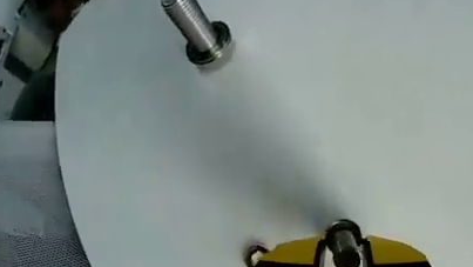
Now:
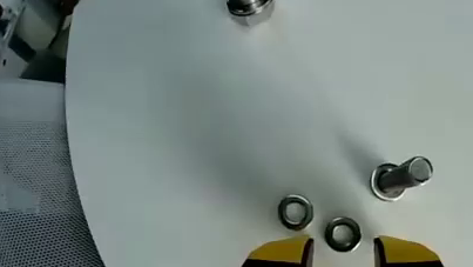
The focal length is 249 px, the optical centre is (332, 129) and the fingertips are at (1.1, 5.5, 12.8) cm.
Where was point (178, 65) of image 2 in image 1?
[151, 112]
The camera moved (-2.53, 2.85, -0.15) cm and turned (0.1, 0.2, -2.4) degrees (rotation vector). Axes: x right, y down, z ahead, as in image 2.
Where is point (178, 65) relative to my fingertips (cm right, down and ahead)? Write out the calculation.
In image 1: (151, 112)
Lens distortion: too large to triangulate
Depth by eye: about 15.2 cm
Right of the camera: about -11.2 cm
Down from the camera: about -4.7 cm
Offset = (right, down, depth) - fingertips = (-11.2, -4.7, 15.2) - (1.1, 5.5, 12.8) = (-12.3, -10.2, 2.4) cm
Would the fingertips close on that exact spot? no
